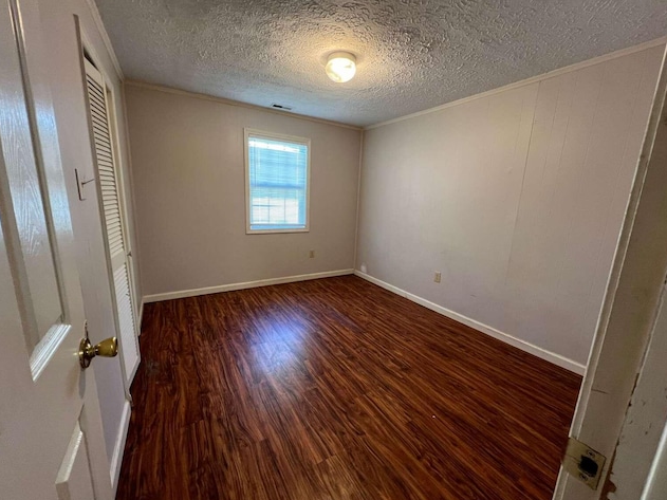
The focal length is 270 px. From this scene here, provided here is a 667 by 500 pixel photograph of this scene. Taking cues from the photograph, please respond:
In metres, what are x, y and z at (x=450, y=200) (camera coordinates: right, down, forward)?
(1.33, -0.56, 3.04)

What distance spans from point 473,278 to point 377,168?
2084 mm

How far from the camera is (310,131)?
12.7ft

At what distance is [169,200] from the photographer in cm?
314

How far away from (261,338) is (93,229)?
5.26 ft

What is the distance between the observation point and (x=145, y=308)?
304cm

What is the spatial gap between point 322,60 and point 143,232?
2.61 m

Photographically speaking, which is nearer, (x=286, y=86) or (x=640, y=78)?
(x=640, y=78)

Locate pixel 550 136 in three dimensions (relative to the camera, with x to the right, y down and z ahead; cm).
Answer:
(179, -93, 222)

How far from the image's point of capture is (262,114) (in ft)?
11.5

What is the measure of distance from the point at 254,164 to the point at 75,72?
2.40 m

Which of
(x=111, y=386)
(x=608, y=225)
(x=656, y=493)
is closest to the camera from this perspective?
(x=656, y=493)

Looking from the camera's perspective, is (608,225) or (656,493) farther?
(608,225)

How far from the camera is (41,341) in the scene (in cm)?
47

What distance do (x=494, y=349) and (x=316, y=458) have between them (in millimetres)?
1938

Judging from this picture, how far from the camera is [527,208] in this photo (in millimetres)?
2394

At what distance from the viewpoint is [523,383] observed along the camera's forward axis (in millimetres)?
2039

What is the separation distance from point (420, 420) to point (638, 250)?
168 centimetres

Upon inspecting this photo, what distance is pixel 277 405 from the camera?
174 centimetres

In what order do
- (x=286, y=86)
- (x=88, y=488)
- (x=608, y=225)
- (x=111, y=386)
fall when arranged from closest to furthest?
(x=88, y=488) < (x=111, y=386) < (x=608, y=225) < (x=286, y=86)

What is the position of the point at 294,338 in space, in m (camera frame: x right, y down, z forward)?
(-0.37, 0.84, 2.54)

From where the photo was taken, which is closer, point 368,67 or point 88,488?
point 88,488

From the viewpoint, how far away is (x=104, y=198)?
1604 millimetres
